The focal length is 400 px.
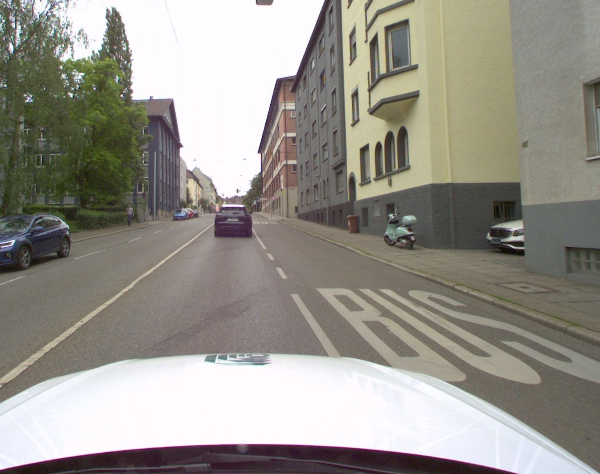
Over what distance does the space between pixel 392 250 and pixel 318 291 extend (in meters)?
7.14

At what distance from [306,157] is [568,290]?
30446 millimetres

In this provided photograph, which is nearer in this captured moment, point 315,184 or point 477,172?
point 477,172

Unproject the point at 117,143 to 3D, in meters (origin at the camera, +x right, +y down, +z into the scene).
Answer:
(-16.08, -8.09, 32.29)

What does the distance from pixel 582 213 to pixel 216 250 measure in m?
9.72

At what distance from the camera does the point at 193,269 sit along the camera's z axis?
9.46m

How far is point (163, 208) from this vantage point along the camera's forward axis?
53321 mm

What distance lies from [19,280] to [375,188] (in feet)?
48.9

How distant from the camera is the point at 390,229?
1503 centimetres

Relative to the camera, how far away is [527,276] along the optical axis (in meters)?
9.10

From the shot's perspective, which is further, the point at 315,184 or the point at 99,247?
the point at 315,184

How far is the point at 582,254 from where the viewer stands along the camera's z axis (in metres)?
8.40

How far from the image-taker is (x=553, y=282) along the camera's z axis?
8332mm

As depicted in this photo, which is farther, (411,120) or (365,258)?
(411,120)

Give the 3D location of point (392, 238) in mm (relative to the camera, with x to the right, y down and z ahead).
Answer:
(3091, 0, 14722)

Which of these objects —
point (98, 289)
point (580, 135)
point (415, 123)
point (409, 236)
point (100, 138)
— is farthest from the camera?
point (100, 138)

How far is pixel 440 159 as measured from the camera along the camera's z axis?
1383 cm

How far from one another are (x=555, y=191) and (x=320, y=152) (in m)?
22.7

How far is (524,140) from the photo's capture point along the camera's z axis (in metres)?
9.47

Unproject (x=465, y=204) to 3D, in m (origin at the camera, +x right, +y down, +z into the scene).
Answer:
(5.17, -1.08, 13.89)

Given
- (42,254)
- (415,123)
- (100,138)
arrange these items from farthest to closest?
(100,138)
(415,123)
(42,254)

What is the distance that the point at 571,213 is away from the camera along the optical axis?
840 cm

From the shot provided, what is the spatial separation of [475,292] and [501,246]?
232 inches
